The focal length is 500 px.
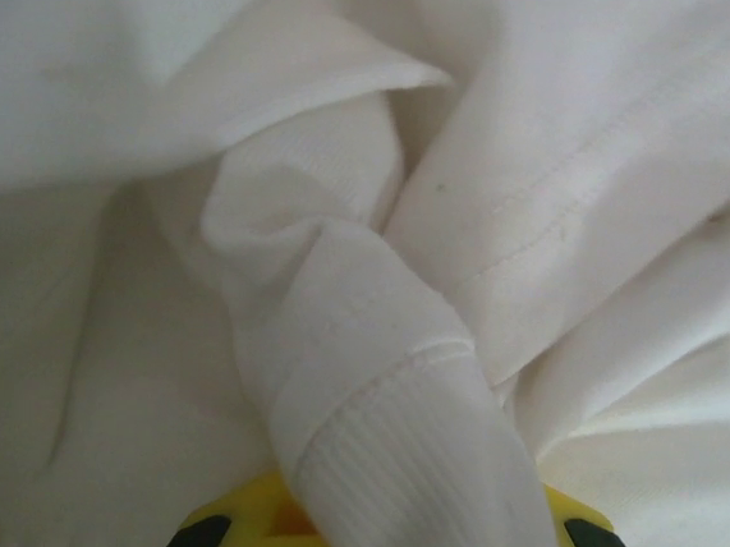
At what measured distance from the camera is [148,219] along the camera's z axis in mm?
101

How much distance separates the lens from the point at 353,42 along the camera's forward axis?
0.093 m

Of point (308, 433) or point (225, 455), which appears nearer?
point (308, 433)

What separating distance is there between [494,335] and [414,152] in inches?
1.53

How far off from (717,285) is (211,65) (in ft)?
0.336

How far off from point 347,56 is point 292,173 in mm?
25

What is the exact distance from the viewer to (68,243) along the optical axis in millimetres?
98

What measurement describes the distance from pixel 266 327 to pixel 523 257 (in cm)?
4.5

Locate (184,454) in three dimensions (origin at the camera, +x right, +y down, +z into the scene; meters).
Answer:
(-0.034, 0.034, 0.096)

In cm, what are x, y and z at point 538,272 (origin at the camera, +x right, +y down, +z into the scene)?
(3.1, 0.0, 8.8)

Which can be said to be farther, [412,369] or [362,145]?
[362,145]

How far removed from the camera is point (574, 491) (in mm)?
104

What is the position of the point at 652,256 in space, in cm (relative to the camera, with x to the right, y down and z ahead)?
(5.4, -0.3, 9.1)

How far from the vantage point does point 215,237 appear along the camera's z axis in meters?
0.079

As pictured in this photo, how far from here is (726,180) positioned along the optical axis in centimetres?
9.1

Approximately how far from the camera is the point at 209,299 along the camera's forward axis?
10.1 centimetres

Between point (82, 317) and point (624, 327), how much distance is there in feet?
0.347

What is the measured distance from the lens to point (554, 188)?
0.286ft

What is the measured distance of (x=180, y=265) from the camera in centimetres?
10.1

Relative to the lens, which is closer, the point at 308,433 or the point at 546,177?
the point at 308,433
